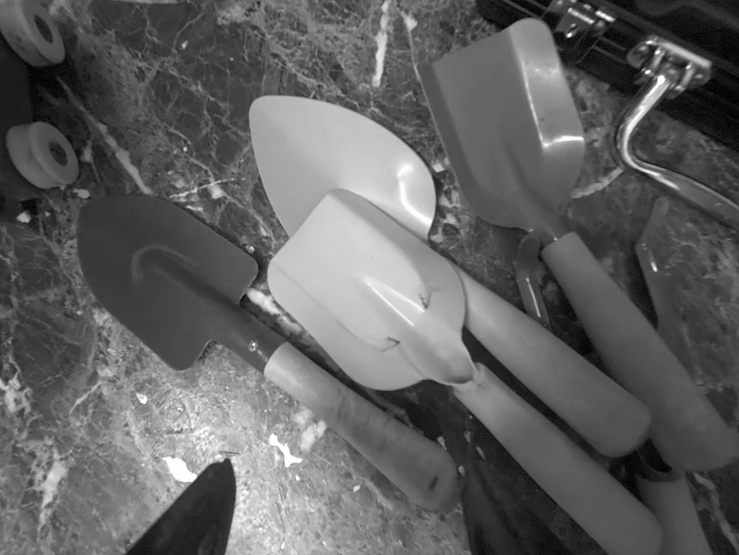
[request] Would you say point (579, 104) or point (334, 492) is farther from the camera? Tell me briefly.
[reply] Point (579, 104) is further.
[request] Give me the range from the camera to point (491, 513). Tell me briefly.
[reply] The camera is 7.6 cm from point (491, 513).
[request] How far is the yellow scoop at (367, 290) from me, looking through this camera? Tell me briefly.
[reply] Around 14.3 cm.
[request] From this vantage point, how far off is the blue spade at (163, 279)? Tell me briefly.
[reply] About 15.3 cm from the camera.
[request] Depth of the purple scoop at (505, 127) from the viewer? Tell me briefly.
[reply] 17.5 cm, roughly.
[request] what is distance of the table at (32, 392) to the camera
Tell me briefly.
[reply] The depth is 14.7 cm.
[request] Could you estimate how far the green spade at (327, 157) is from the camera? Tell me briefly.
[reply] Depth: 16.3 cm.
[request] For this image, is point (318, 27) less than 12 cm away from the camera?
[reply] No
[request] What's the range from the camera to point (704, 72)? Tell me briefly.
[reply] It's roughly 16.1 cm from the lens.
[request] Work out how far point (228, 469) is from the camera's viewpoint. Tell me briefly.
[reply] 8.8 cm from the camera.
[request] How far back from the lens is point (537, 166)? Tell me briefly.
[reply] Point (537, 166) sits about 17.7 cm away.
